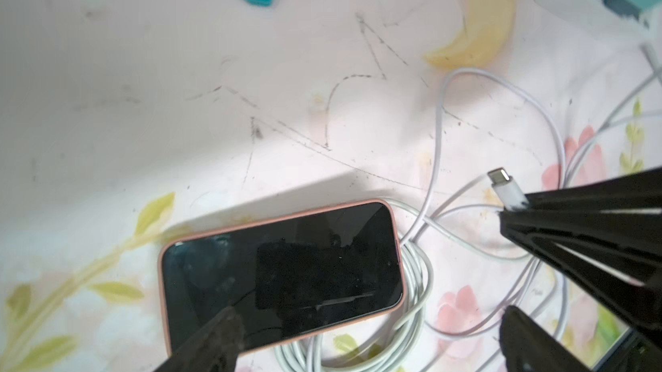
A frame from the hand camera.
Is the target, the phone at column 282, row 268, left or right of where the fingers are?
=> left
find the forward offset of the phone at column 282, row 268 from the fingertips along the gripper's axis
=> 66 millimeters
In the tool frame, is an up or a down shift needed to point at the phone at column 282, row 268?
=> down
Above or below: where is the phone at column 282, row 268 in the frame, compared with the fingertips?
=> above
